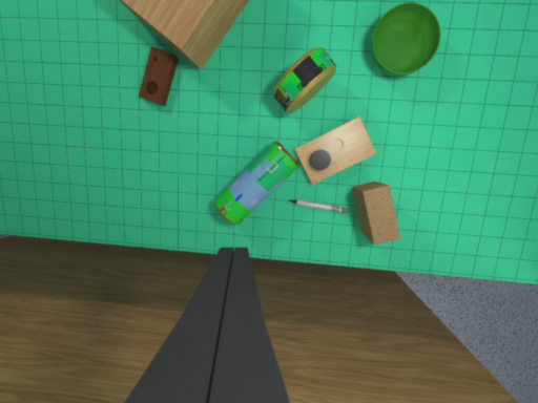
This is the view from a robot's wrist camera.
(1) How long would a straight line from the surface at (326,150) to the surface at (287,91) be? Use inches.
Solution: 4.3
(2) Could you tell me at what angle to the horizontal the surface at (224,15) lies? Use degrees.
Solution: 90
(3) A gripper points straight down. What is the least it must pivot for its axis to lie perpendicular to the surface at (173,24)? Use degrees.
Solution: 0
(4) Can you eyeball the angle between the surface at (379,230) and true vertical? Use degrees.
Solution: 90
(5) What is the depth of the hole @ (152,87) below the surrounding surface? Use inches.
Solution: 0.4
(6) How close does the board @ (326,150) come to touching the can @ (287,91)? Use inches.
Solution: 1.9
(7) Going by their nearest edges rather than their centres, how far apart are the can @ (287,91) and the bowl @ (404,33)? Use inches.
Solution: 2.1
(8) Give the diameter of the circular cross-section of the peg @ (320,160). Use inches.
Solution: 1.2
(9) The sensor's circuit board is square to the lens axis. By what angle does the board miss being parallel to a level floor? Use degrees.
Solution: 10
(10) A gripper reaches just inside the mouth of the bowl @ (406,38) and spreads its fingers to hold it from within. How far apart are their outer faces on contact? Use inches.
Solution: 3.2
